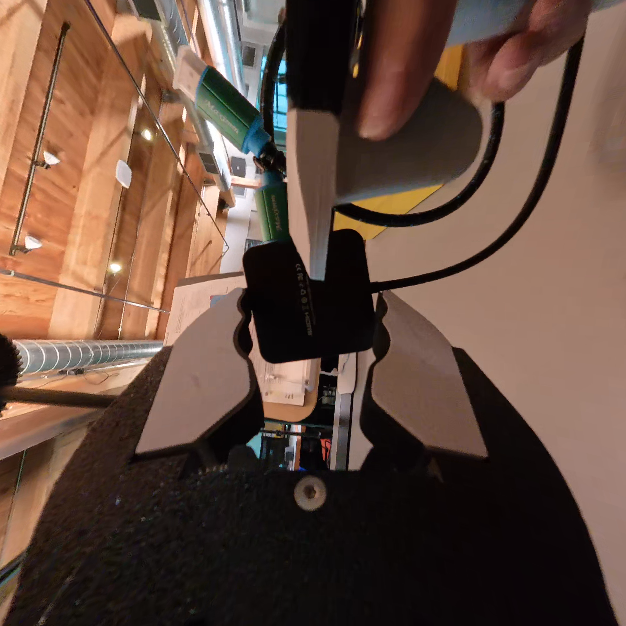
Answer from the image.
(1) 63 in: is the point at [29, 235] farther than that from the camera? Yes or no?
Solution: yes
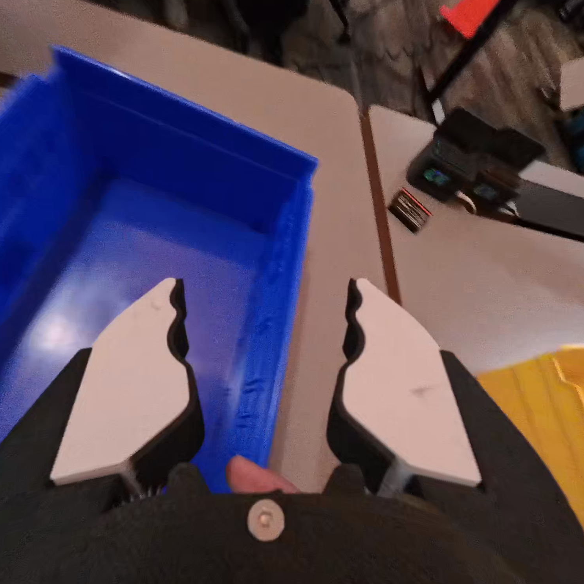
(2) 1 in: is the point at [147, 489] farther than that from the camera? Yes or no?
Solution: yes
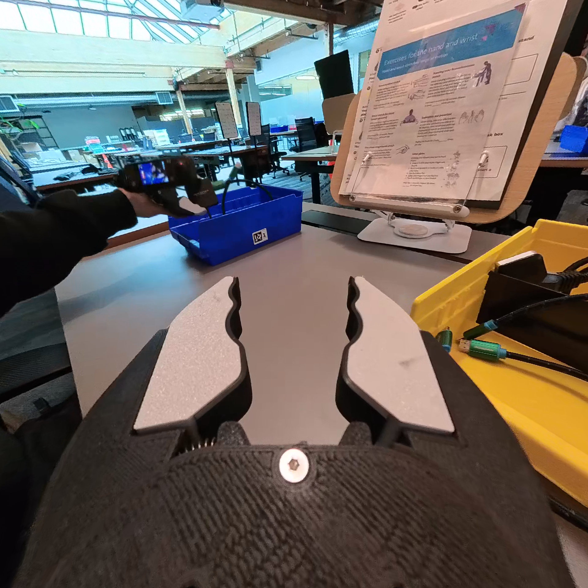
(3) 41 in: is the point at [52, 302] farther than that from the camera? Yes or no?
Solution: yes
